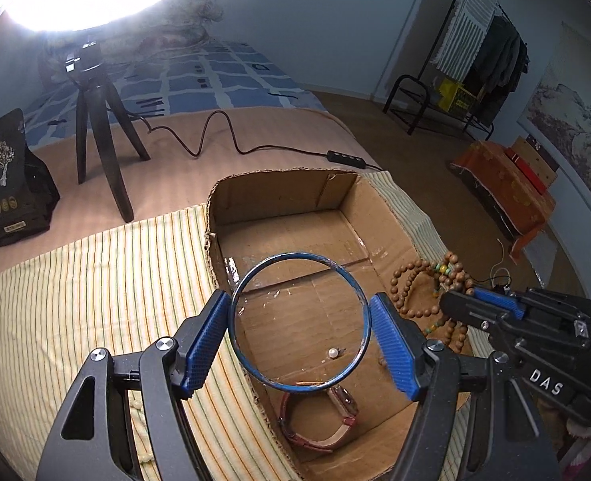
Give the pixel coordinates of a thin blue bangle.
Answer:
[299,323]

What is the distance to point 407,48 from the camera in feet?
4.539

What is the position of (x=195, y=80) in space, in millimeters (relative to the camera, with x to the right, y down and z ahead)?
(-283, -446, 544)

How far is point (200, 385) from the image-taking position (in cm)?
7.0

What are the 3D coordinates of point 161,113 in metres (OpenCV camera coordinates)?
(-0.274, -0.253, 0.397)

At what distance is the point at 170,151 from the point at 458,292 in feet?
1.266

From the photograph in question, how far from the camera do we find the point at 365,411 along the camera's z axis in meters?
0.170

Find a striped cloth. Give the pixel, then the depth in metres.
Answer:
(98, 279), 0.181 metres

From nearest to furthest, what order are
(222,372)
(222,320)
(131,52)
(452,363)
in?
(452,363)
(222,320)
(222,372)
(131,52)

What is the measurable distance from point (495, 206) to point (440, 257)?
130.1cm

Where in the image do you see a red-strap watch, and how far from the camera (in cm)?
[321, 423], 15.8 cm

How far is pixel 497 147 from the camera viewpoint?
117.3 cm

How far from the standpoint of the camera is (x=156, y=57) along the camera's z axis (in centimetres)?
63.8

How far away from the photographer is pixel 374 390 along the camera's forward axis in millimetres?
183

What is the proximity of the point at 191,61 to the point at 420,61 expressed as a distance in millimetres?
1922

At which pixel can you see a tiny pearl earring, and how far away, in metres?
(332, 353), 0.197 metres

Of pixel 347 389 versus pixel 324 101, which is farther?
pixel 324 101

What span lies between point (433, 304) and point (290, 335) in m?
0.120

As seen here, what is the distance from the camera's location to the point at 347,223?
29.2cm

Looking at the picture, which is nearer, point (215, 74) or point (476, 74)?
point (215, 74)

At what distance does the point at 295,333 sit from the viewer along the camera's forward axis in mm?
204

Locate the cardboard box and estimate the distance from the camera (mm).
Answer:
(281,203), 262 mm
